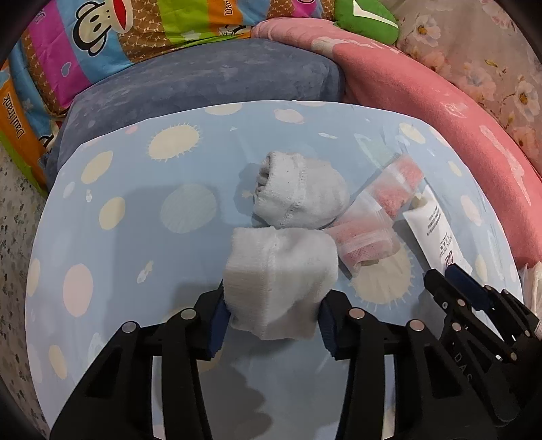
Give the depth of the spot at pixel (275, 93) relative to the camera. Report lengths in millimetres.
393 mm
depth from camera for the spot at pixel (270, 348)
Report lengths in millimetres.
109 mm
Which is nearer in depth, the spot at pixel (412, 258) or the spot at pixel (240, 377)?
the spot at pixel (240, 377)
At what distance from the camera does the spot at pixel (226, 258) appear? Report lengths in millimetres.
138 mm
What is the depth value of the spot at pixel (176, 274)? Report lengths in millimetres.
130 mm
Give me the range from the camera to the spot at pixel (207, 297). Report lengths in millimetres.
91 mm
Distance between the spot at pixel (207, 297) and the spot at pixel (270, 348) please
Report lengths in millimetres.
54 mm
